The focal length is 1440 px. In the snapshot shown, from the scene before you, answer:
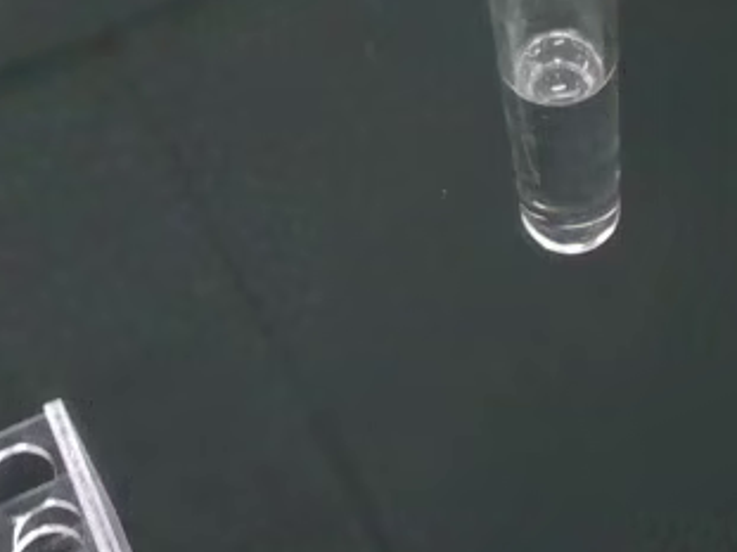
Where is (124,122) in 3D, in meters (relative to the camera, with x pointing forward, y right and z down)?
(0.528, -0.090, -0.057)

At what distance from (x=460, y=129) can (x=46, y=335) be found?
162mm

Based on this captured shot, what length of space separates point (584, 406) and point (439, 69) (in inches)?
5.73

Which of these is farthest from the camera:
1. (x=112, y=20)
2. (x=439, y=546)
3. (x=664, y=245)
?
(x=112, y=20)

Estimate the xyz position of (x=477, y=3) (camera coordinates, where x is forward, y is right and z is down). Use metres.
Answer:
(0.550, 0.042, -0.105)

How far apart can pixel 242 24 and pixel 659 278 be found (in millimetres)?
188

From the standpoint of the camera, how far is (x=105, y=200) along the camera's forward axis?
0.509m

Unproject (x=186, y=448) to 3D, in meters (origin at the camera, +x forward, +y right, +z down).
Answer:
(0.456, -0.057, 0.054)

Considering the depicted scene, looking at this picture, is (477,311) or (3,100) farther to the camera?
(3,100)

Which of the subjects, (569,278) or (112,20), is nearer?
(569,278)

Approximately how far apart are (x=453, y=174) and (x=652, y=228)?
70 millimetres

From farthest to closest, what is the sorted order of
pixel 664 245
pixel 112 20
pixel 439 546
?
pixel 112 20
pixel 664 245
pixel 439 546

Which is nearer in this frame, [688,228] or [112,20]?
[688,228]

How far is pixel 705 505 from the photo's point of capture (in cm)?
43.7

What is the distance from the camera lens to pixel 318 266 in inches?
19.28

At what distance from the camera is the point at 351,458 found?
451mm

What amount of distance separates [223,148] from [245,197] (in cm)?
2.4

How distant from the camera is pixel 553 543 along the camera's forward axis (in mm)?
433

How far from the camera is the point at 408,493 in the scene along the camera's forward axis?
1.456 ft

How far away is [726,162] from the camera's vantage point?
0.504m

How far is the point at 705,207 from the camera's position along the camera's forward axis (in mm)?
495

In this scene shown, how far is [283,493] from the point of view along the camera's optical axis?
446mm

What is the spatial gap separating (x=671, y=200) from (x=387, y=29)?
0.127 meters
